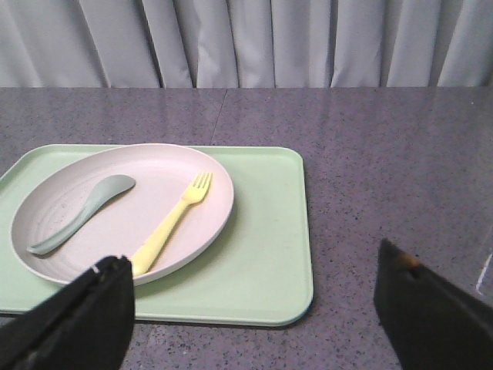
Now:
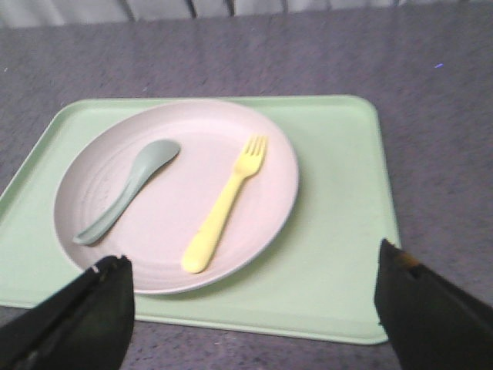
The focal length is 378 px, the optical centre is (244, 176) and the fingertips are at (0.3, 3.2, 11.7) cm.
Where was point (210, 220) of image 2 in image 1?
[155, 236]
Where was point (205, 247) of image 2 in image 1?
[147, 256]
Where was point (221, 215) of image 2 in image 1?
[165, 232]
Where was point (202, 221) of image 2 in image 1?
[147, 236]
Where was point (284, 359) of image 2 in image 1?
[206, 344]
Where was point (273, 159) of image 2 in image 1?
[215, 191]
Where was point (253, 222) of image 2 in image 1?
[193, 238]
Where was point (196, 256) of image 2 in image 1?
[139, 263]
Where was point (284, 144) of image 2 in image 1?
[225, 180]
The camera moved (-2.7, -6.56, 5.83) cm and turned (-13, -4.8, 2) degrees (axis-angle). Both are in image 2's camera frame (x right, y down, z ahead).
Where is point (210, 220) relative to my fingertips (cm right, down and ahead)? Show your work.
In image 1: (155, 236)
Lens distortion: small
Corrected for the turn = (155, 236) rotated by (13, 4.8, -2) degrees = (189, 152)
Shift in y = 152 - 220 = -68 px
Pixels from centre = 152 - 176 = -24 px
Depth = (focal length * move down - pixels from centre * move ahead) / shift = (378 * (-6.56) - (-24) * 5.83) / (-68) = (-2479.68 - (-139.92)) / (-68) = -2339.76 / (-68) = 34.4 cm
Right of the camera = (x - centre x) * depth / focal length = (210 - 244) * 34.4 / 378 = -3.1 cm
Down from the camera = (y - centre y) * depth / focal length = (220 - 176) * 34.4 / 378 = 4.0 cm
Offset = (right, down, depth) - fingertips = (-3.1, 4.0, 34.4) - (0.3, 3.2, 11.7) = (-3.4, 0.8, 22.7) cm
If I closed now, would that point be between the fingertips? no
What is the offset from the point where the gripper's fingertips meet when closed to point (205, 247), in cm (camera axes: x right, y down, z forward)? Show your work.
In image 1: (147, 256)
Lens distortion: small
Corrected for the turn = (147, 256) rotated by (13, 4.8, -2) degrees = (183, 171)
Shift in y = 171 - 247 = -76 px
Pixels from centre = 171 - 176 = -5 px
Depth = (focal length * move down - pixels from centre * move ahead) / shift = (378 * (-6.56) - (-5) * 5.83) / (-76) = (-2479.68 - (-29.15)) / (-76) = -2450.53 / (-76) = 32.2 cm
Right of the camera = (x - centre x) * depth / focal length = (205 - 244) * 32.2 / 378 = -3.3 cm
Down from the camera = (y - centre y) * depth / focal length = (247 - 176) * 32.2 / 378 = 6.0 cm
Offset = (right, down, depth) - fingertips = (-3.3, 6.0, 32.2) - (0.3, 3.2, 11.7) = (-3.6, 2.8, 20.5) cm
If I closed now, would that point be between the fingertips? no
